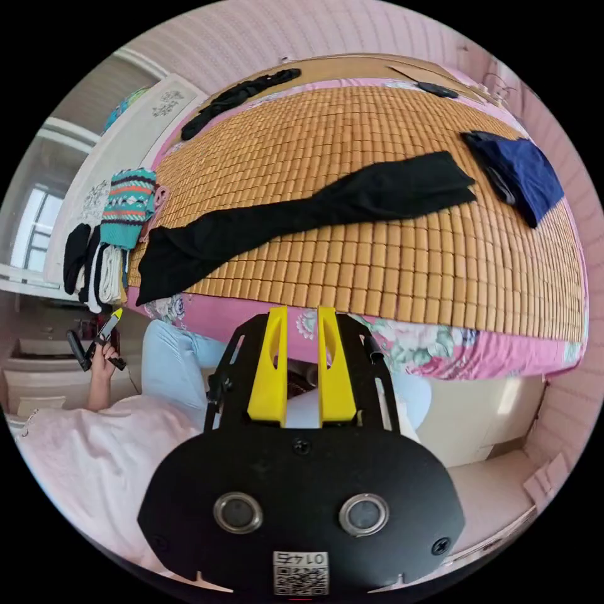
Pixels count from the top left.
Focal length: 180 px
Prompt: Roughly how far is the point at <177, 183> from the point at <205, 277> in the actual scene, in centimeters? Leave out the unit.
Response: 47.5

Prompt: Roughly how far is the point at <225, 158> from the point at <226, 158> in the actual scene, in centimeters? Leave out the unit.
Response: 0.9

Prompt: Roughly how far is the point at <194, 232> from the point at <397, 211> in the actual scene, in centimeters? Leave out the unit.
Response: 38.7

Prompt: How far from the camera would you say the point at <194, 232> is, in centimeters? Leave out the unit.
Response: 31.8

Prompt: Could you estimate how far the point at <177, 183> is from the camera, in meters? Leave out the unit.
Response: 0.448

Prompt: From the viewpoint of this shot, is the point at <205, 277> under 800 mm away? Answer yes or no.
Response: yes

